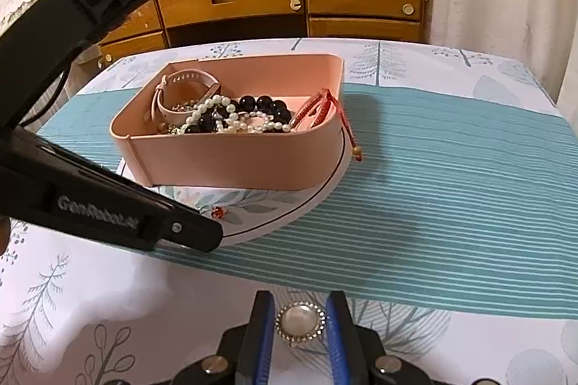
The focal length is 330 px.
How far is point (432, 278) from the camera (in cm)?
17.2
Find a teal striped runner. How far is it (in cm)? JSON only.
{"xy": [471, 206], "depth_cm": 20.2}
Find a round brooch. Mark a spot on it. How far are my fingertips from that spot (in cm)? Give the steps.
Where the fingertips would meet: pixel (302, 304), depth ~ 12.9 cm
Round brooch: pixel (299, 321), depth ~ 12.1 cm
Ahead = object depth - fingertip depth = 12.1 - 12.9 = -0.8 cm
Right of the fingertips ~ -0.1 cm
Down from the fingertips ~ 0.4 cm
Distance = sqrt(ahead**2 + right**2 + down**2) = sqrt((-0.8)**2 + (-0.1)**2 + 0.4**2) = 0.9 cm
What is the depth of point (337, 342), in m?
0.094
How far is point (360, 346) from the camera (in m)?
0.090
